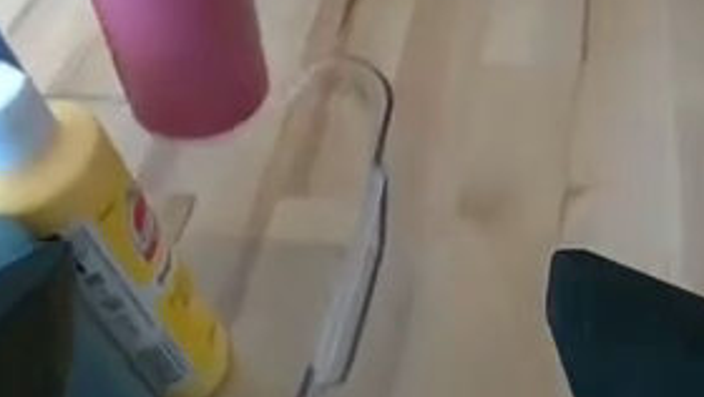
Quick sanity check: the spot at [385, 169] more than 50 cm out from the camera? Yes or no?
no
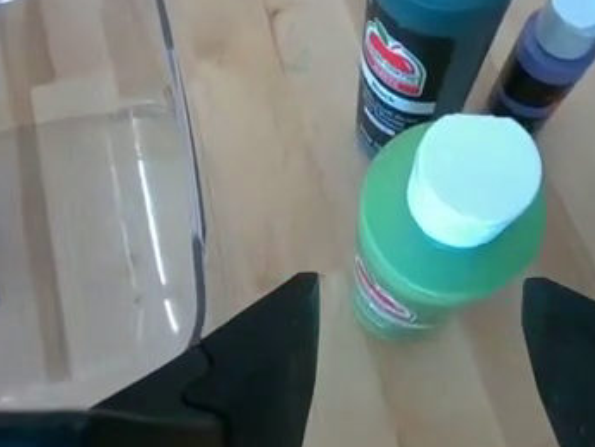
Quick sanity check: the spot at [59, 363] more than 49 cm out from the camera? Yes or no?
no
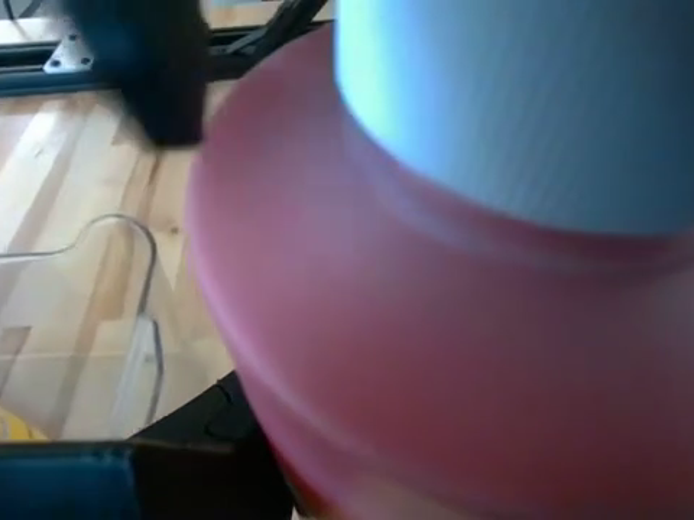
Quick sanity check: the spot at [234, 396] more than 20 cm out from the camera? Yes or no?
no
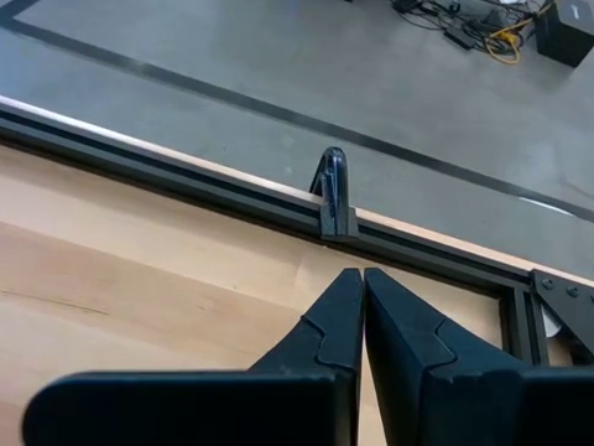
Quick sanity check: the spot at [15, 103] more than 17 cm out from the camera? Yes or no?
yes
